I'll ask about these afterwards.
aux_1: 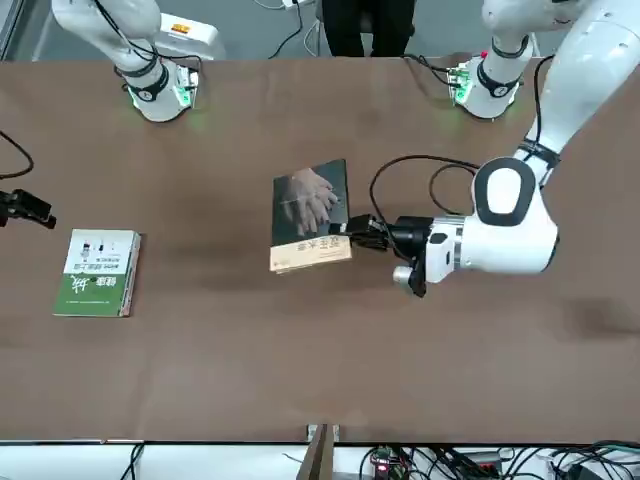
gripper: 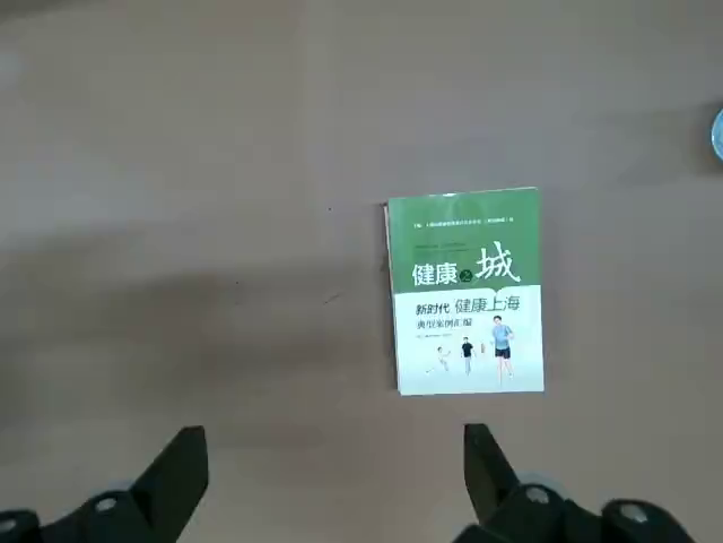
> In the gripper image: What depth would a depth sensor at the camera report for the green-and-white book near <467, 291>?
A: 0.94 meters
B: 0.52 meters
B
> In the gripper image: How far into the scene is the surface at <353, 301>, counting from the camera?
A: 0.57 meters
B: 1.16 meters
A
